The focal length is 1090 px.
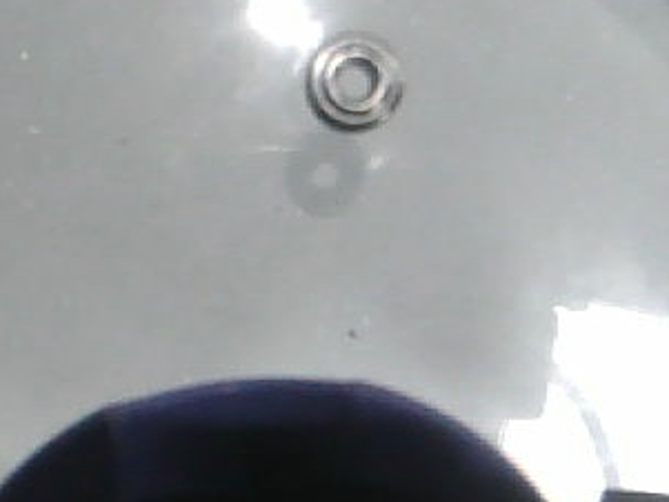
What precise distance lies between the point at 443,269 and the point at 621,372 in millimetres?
30

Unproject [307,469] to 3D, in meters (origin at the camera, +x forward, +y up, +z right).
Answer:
(0.094, -0.019, -0.002)

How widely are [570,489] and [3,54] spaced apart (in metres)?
0.100

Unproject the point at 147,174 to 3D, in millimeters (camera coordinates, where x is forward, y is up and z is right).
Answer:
(145, 10, -25)

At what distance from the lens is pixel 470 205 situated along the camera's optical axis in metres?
0.149

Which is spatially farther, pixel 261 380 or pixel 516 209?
pixel 516 209

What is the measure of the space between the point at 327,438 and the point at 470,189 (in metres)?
0.063

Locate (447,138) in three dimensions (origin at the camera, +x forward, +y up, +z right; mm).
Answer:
(146, 15, 15)

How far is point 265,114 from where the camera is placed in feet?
0.472

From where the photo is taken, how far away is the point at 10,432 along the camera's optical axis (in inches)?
5.99

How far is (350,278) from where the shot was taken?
15.0 centimetres

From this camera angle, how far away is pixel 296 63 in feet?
0.468

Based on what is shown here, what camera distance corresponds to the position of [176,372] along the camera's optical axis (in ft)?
0.498

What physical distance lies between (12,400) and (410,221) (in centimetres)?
6.1

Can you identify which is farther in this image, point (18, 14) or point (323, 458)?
point (18, 14)

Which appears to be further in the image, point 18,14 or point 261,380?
point 18,14

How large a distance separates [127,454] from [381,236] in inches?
2.60

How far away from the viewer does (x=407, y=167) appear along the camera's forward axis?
147mm

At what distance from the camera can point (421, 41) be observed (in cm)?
14.3

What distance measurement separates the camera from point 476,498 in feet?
0.314
